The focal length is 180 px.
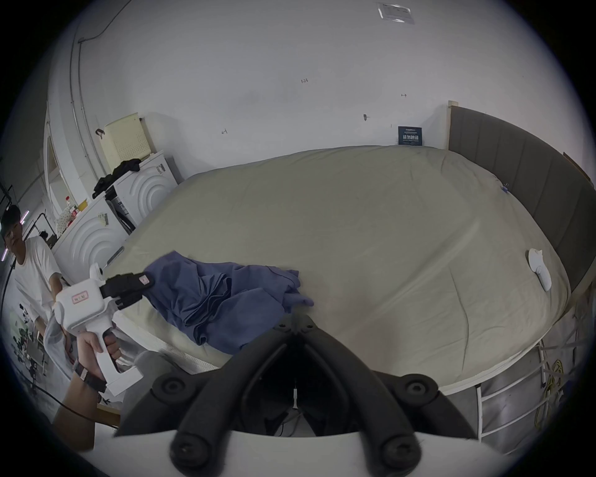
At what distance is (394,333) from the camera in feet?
0.764

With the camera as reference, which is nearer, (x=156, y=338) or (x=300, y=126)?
(x=156, y=338)

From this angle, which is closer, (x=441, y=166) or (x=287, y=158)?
(x=441, y=166)

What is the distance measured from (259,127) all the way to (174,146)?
2.785 feet

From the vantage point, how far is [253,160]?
121.7 centimetres

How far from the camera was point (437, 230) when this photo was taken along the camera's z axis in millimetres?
356

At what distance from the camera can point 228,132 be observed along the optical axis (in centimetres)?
108.3

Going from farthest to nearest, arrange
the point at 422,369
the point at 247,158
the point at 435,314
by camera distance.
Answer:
the point at 247,158
the point at 435,314
the point at 422,369

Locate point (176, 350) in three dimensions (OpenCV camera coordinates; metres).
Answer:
(-0.264, 0.241, 0.272)

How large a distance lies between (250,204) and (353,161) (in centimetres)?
52.1

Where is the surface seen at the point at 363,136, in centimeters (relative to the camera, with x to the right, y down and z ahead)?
(42.9, -66.9, 98.1)

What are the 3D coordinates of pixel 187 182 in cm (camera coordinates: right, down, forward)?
(-86.0, -43.8, 115.0)

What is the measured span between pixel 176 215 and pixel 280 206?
1.874 ft

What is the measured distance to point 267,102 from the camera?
916 millimetres

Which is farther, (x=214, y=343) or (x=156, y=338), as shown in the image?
(x=156, y=338)

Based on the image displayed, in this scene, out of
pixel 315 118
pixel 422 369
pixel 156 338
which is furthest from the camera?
pixel 315 118

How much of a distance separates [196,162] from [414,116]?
1.708 meters

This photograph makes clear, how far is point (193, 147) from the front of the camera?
118.1 cm

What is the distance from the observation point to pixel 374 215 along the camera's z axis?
444mm

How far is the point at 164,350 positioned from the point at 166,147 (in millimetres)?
1683

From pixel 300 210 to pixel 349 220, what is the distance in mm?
157

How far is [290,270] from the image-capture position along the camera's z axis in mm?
355

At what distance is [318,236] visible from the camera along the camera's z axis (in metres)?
0.429
